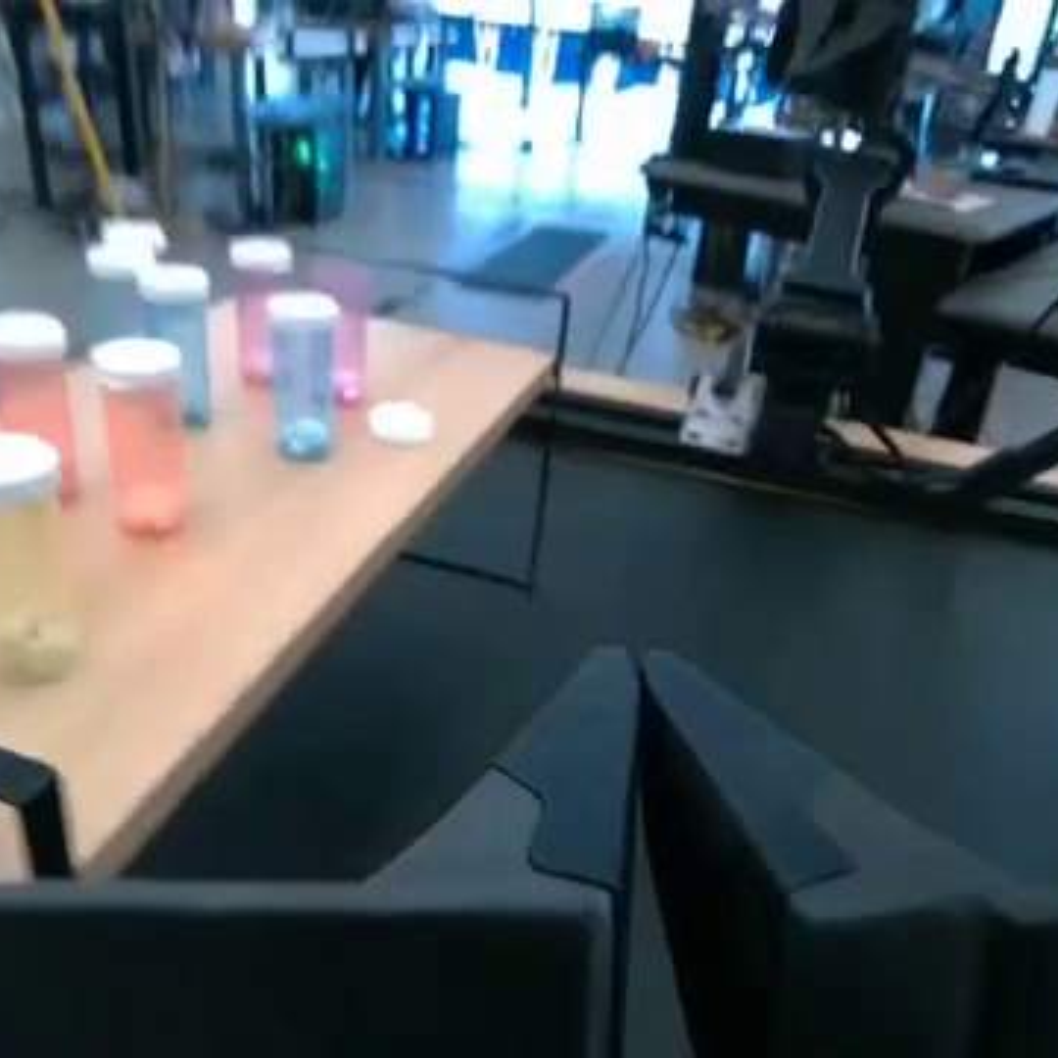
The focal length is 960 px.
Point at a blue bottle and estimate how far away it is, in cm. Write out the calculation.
Position in the image: (301, 310)
Edge pixels: (302, 292), (302, 459)
Apparent size = 459 - 292 = 167 px
True size ~ 6.9 cm
Distance = focal length * true size / apparent size = 960 * 6.9 / 167 = 39.7 cm
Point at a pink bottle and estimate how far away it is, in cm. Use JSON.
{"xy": [19, 339], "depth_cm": 30.9}
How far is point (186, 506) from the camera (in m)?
0.329
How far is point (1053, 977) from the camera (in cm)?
3.5
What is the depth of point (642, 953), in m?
0.364
